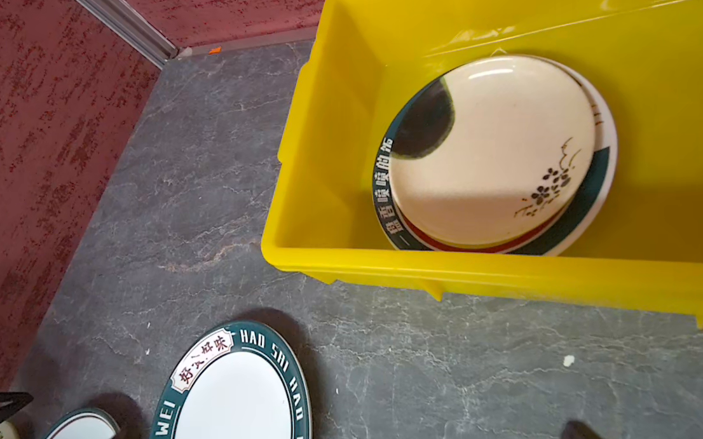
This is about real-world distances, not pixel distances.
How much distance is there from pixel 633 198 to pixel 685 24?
131mm

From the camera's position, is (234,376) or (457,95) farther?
(234,376)

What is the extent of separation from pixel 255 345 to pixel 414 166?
20.8cm

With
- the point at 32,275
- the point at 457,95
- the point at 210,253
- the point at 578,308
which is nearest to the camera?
the point at 578,308

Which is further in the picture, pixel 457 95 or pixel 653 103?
pixel 457 95

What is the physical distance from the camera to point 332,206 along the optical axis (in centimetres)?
36.0

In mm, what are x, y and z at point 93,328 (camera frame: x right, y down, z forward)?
(-329, 128, 540)

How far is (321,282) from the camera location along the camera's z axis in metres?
0.393

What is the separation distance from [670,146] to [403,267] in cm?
19.9

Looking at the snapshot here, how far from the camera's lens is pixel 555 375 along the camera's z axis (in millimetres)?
276

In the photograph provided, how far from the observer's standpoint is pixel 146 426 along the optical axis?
17.18 inches

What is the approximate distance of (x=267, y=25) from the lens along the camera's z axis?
0.608 m

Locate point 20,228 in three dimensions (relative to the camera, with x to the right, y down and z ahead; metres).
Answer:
(-0.486, 0.012, 0.618)

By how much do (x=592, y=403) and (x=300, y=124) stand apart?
0.264 metres

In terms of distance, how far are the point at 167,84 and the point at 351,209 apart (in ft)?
1.542

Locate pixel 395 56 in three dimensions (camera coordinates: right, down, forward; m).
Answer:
(0.043, -0.151, 0.422)

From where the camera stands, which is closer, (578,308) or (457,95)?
(578,308)

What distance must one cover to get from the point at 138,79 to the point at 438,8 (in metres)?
0.584

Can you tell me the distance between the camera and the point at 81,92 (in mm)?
665

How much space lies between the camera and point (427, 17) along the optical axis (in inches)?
14.78

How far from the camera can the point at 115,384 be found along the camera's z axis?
482 millimetres

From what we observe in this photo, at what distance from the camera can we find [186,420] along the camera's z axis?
0.405 m

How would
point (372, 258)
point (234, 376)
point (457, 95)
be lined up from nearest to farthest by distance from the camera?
point (372, 258)
point (457, 95)
point (234, 376)
